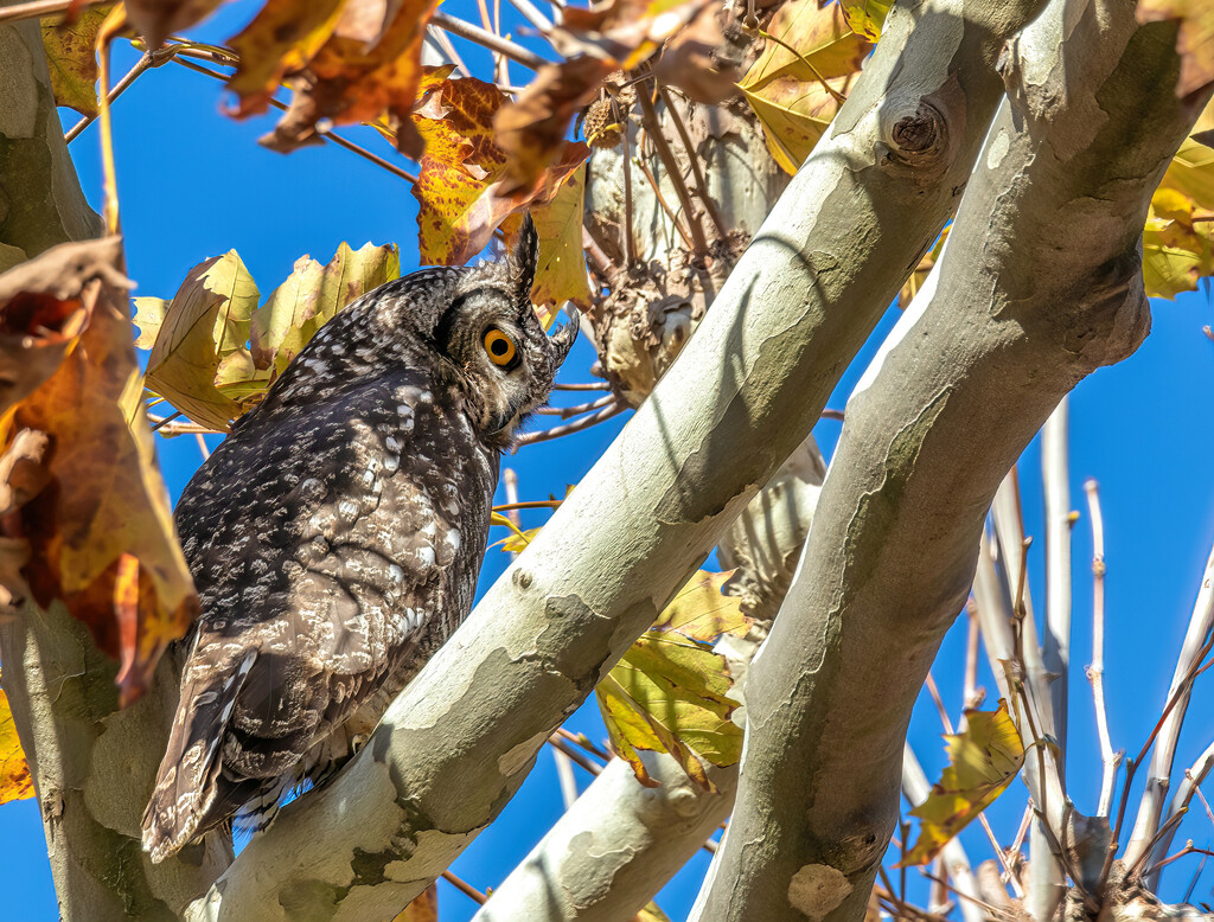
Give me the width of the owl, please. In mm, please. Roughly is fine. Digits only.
171

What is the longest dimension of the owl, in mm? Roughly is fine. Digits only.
428

